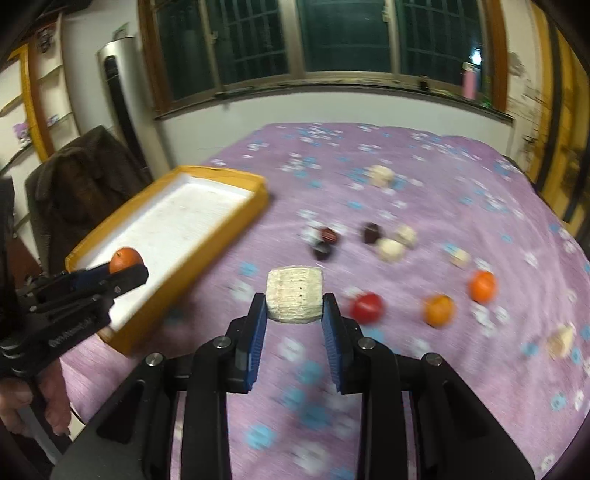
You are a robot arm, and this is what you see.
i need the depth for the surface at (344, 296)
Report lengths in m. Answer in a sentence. From the viewpoint of this photo, the surface at (344, 296) is 0.211 metres away.
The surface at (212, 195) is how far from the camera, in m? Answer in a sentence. The distance between the lens and the surface at (212, 195) is 0.380 metres.
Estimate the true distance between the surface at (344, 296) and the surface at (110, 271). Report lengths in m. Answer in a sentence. The distance of the surface at (344, 296) from the surface at (110, 271) is about 0.214 metres.
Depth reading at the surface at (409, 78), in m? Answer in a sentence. From the lens, the surface at (409, 78) is about 0.890 metres away.
